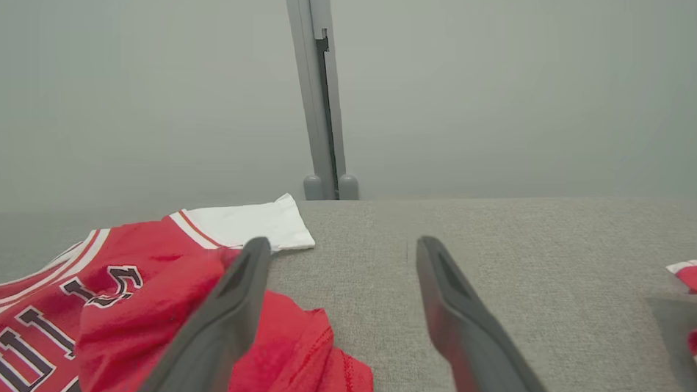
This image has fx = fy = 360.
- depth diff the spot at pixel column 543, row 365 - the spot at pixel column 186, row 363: 140mm
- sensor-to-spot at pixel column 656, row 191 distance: 648mm
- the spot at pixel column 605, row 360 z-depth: 203mm
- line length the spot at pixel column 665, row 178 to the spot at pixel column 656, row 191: 27mm
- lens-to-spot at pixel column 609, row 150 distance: 624mm
